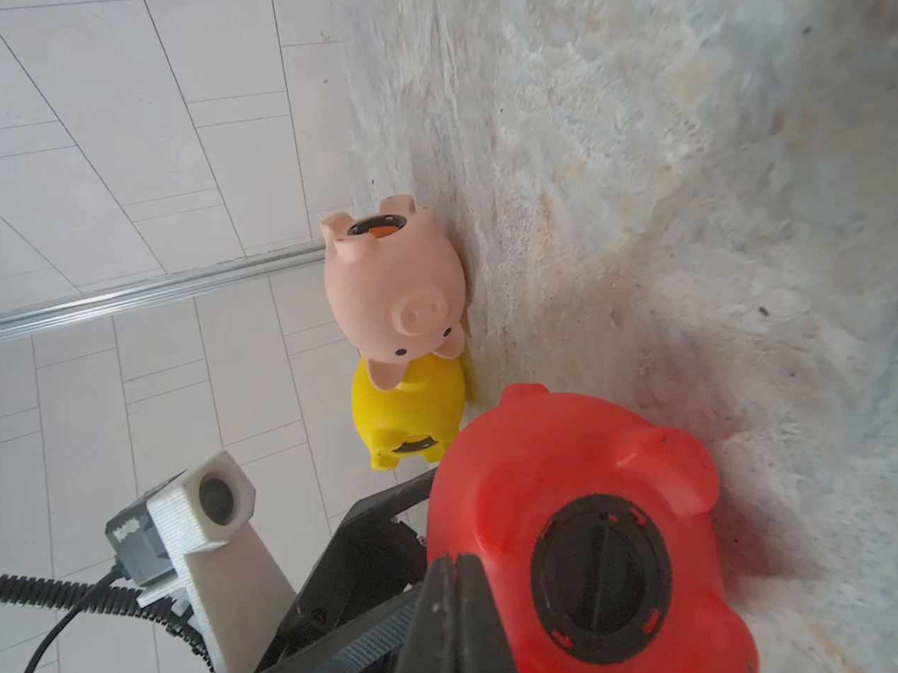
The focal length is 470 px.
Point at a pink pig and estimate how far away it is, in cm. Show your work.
Pixel: (392, 265)
Opposite edges: (335, 315), (457, 255)
Apparent span = sqrt((457 - 335)^2 + (315 - 255)^2) = 136 px
Real span: about 9.5 cm
Distance from the camera = focal length * real span / apparent span = 470 * 9.5 / 136 = 32.8 cm
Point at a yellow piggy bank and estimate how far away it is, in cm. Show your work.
Pixel: (406, 419)
Opposite edges: (354, 415), (463, 408)
Apparent span = sqrt((463 - 354)^2 + (415 - 408)^2) = 109 px
Real span: about 9.2 cm
Distance from the camera = focal length * real span / apparent span = 470 * 9.2 / 109 = 39.7 cm
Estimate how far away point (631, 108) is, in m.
0.169
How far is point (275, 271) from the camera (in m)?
0.916
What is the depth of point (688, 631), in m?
0.133
